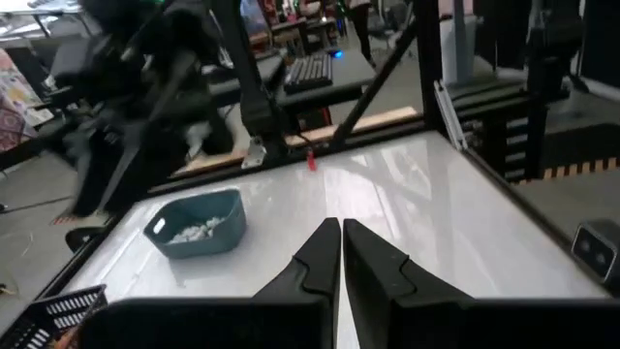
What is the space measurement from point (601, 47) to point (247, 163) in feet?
9.262

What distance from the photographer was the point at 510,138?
0.672 m

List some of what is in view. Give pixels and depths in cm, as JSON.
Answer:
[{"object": "blue-grey bin", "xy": [198, 225], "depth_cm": 56.4}]

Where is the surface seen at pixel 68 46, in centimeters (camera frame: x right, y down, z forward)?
(-19.7, -10.6, 25.0)

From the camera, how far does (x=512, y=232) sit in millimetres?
383

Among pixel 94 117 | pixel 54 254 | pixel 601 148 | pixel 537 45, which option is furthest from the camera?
pixel 54 254

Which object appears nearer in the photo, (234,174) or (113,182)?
(113,182)

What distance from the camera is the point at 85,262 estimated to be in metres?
0.564

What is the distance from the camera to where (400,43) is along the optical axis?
59.4 cm

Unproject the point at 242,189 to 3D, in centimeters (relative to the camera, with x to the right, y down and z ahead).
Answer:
(-14.7, 2.5, 65.8)

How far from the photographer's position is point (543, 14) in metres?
0.584

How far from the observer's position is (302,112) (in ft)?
3.177

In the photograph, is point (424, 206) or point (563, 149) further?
point (563, 149)

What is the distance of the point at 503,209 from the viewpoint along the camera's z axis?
421 mm

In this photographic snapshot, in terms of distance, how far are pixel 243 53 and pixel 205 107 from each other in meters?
0.379

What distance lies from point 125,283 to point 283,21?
12.048ft

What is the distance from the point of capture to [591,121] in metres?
2.006

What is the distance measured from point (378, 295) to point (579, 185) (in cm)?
198.4
